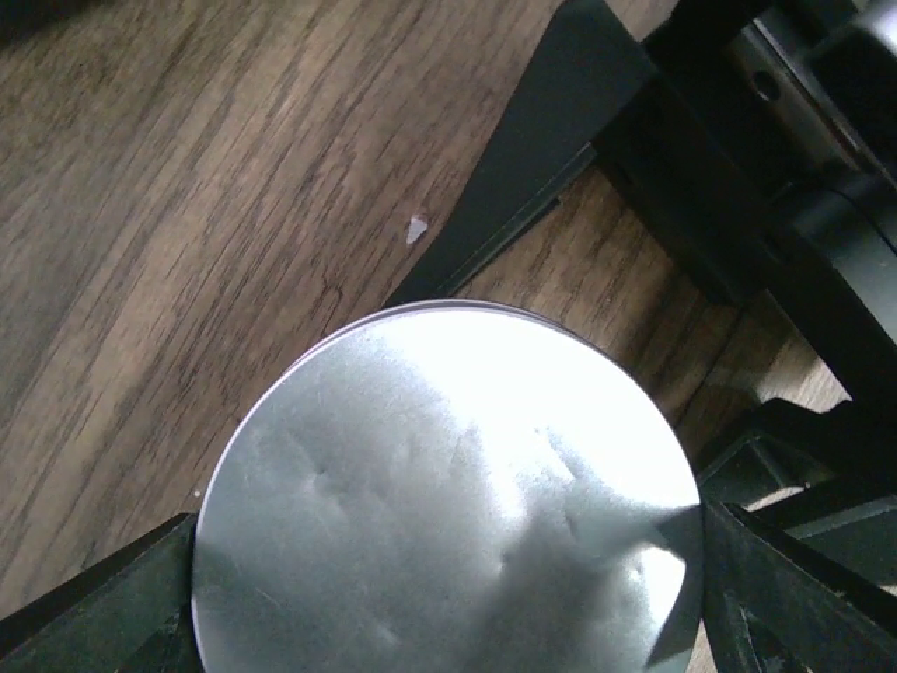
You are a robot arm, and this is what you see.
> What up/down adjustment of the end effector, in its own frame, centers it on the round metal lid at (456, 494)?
up 1.5 cm
